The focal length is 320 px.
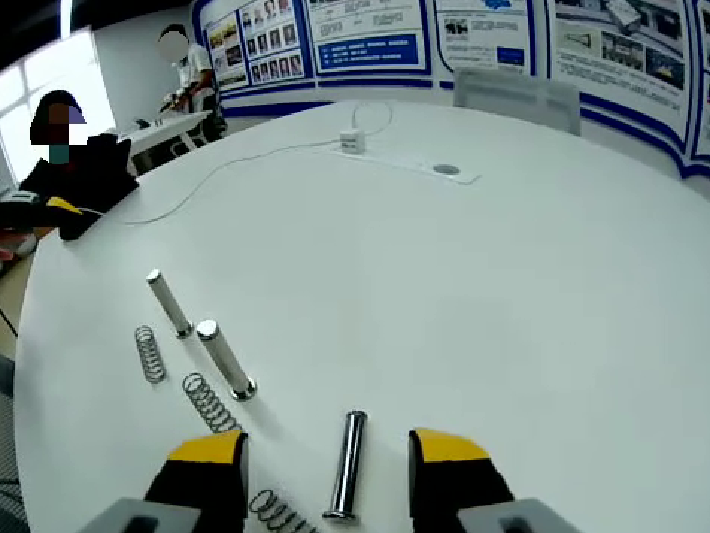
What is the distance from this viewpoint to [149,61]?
3014mm

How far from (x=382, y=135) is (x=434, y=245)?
16.52 inches

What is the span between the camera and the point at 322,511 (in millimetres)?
114

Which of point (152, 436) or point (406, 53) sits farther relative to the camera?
point (406, 53)

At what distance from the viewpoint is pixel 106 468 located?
12.0 centimetres

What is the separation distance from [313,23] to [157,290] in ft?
9.845

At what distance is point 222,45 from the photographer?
310.0 cm

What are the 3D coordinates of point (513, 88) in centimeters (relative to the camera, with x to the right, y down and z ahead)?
(50.2, -55.6, 77.7)

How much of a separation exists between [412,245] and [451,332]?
104mm

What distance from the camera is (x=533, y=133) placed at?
63.6cm

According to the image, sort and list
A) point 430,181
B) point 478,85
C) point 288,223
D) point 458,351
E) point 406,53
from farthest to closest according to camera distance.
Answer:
1. point 406,53
2. point 478,85
3. point 430,181
4. point 288,223
5. point 458,351

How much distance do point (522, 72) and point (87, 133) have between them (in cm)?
478.8

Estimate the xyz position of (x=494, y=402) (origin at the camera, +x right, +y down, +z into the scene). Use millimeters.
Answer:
(80, 75, 153)

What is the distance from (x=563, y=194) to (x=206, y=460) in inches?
18.24

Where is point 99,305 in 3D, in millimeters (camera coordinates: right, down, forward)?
(-271, 37, 252)

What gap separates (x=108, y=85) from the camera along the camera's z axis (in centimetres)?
271.9

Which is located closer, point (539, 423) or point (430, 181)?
point (539, 423)

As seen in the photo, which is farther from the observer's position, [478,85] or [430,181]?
[478,85]

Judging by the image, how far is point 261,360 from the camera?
0.626 ft

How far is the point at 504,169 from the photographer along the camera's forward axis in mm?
427

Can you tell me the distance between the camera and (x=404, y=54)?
6.362 ft

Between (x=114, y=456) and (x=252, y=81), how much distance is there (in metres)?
4.008

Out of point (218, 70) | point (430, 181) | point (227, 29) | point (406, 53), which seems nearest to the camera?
point (430, 181)
